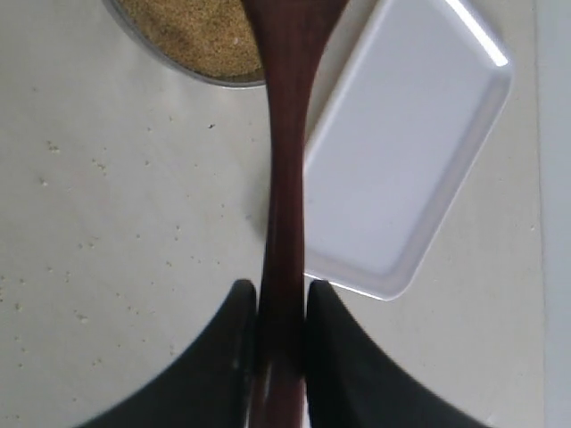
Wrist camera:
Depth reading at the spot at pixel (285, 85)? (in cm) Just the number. 11.1
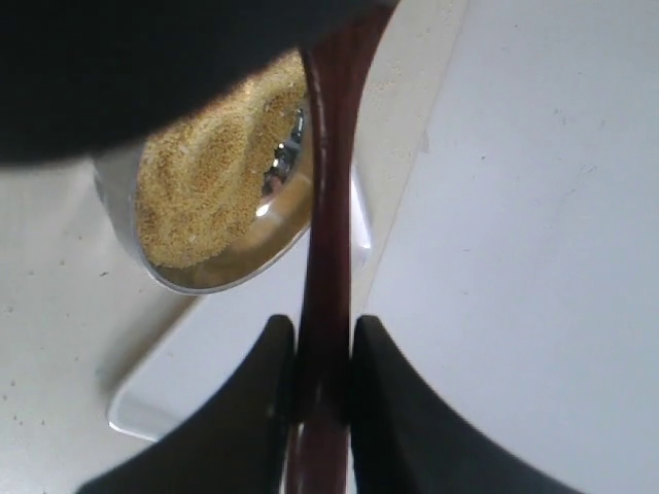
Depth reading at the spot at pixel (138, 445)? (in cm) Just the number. 38.2
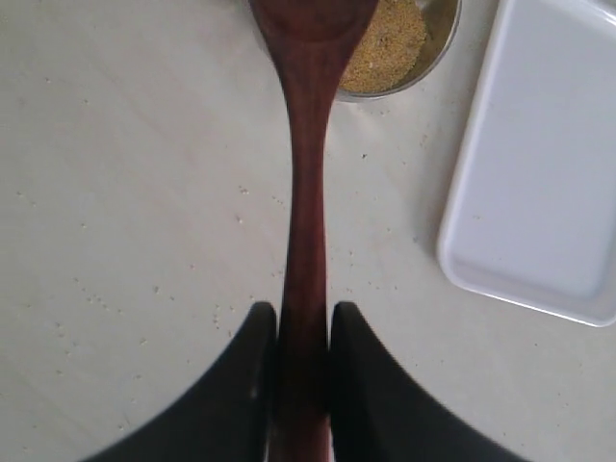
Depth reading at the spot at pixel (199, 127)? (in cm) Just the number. 31.5
